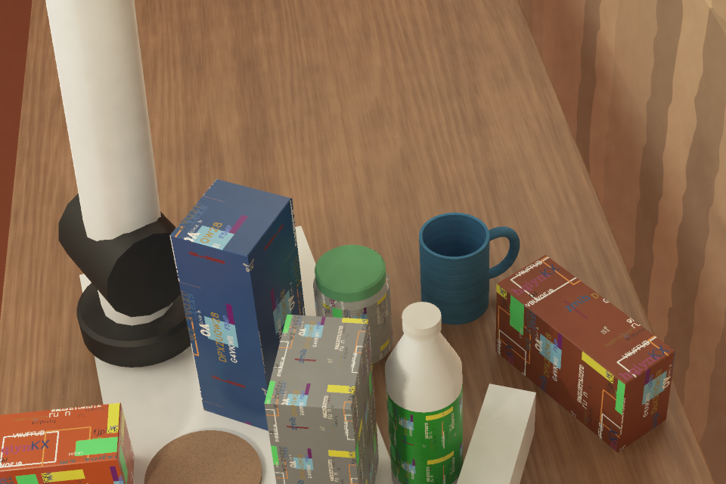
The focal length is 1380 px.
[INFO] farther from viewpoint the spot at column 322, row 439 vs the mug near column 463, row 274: the mug near column 463, row 274
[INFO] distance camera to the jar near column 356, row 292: 4.0 ft
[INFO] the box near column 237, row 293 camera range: 3.7 ft
